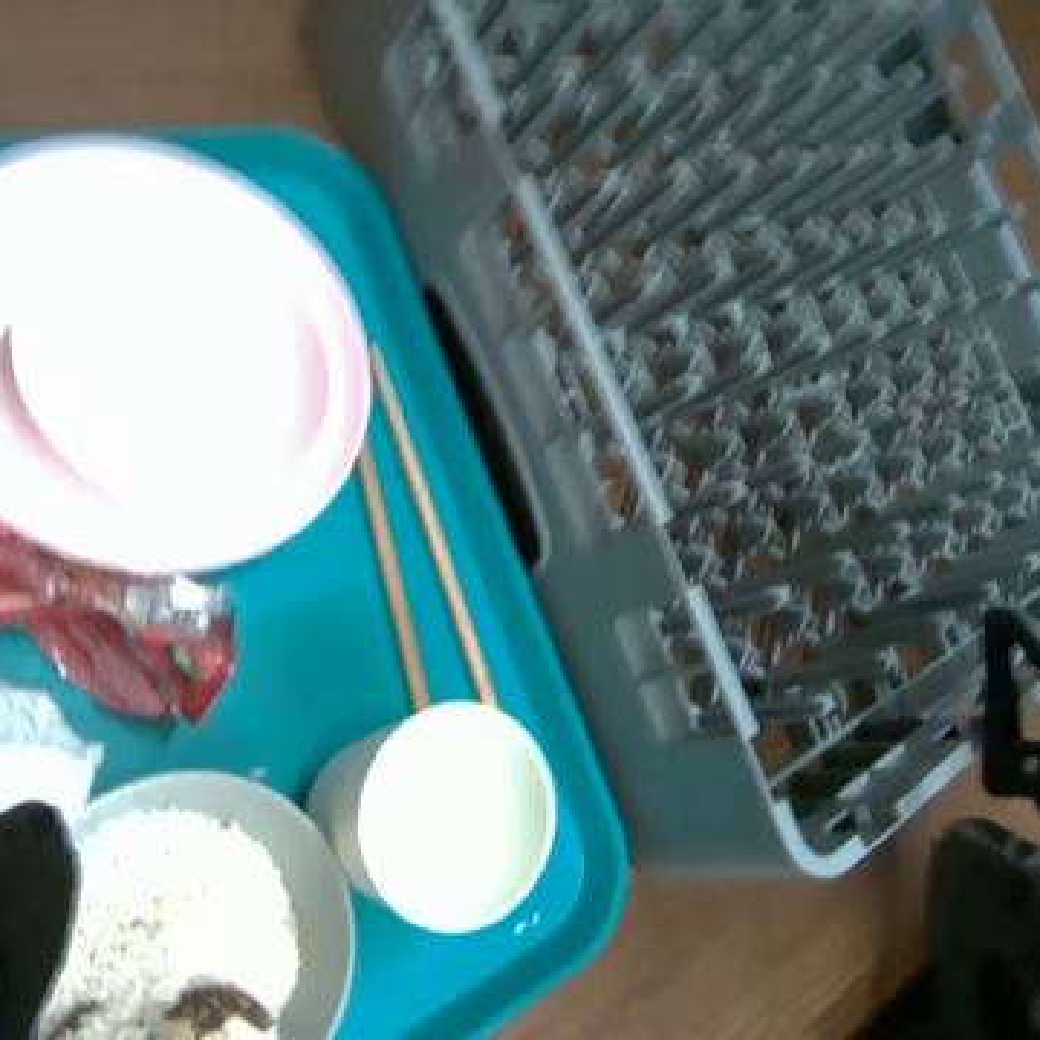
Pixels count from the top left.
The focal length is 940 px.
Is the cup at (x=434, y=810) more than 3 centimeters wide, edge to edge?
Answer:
yes
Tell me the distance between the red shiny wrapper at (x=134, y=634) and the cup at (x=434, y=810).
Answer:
about 13.1 centimeters
